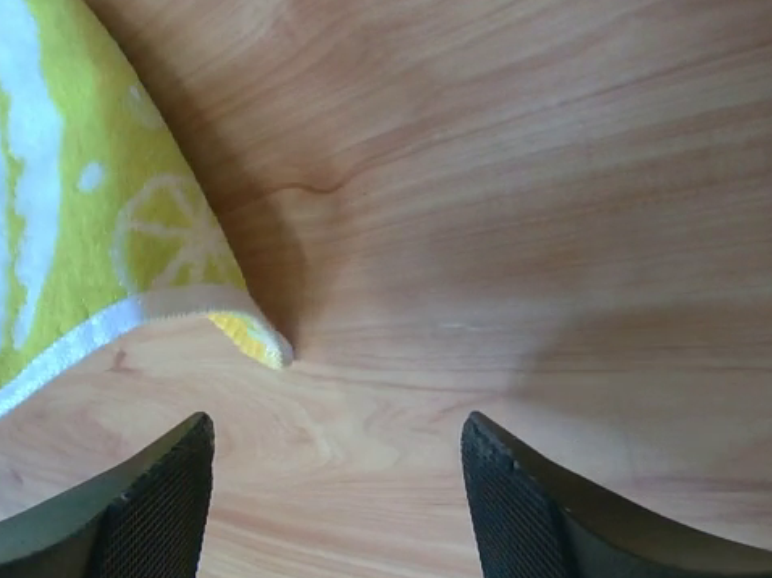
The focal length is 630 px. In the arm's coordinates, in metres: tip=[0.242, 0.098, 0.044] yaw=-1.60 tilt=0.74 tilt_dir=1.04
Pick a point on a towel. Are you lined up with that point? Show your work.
Towel: pixel (25, 218)
Where the gripper would land if lowered vertically: (413, 369)
Offset right in the image ≈ -0.095 m
Offset up in the image ≈ 0.035 m
Image right, in the arm's axes = (cos(yaw), sin(yaw)) = (cos(-1.60), sin(-1.60)) = (-0.029, -1.000)
Image up, in the arm's axes = (-sin(yaw), cos(yaw)) = (1.000, -0.029)
Move = offset right × image right + offset up × image up = -0.095 × (-0.029, -1.000) + 0.035 × (1.000, -0.029) = (0.038, 0.094) m
Goal = tip + move = (0.242, 0.098) + (0.038, 0.094) = (0.280, 0.192) m
Distance to move = √(0.038² + 0.094²) = 0.101 m
Lined up (within 0.02 m)? 0.101 ≥ 0.02, so no
